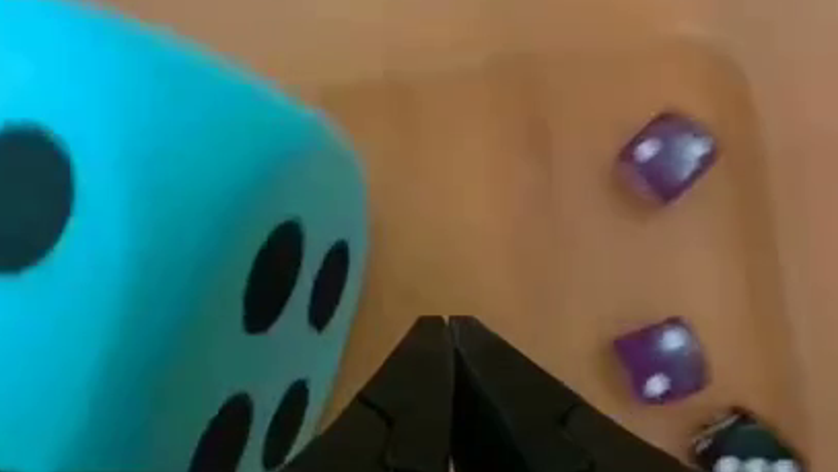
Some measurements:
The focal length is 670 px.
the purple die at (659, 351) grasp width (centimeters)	1.4
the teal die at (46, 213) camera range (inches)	2.8
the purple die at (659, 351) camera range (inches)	5.0
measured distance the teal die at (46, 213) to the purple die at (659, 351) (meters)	0.107
